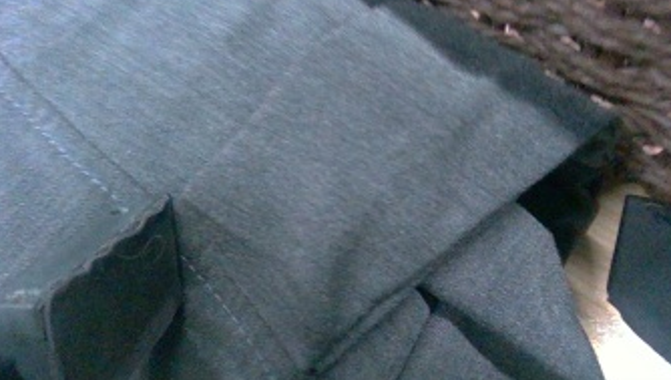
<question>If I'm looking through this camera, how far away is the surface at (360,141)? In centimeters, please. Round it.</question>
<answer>10</answer>
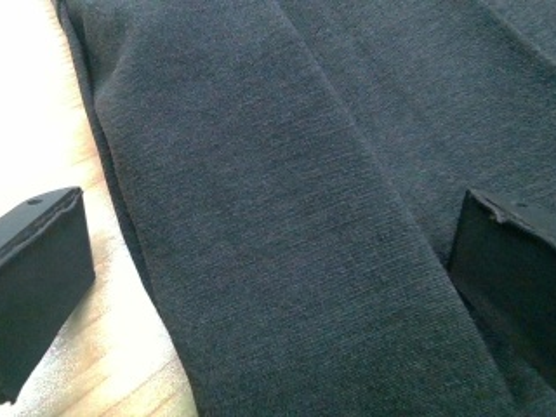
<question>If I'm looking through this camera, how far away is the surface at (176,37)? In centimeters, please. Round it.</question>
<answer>10</answer>
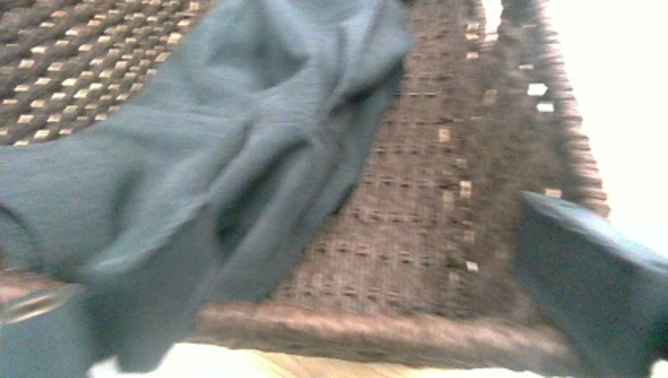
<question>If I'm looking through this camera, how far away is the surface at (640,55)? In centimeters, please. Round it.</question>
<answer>26</answer>
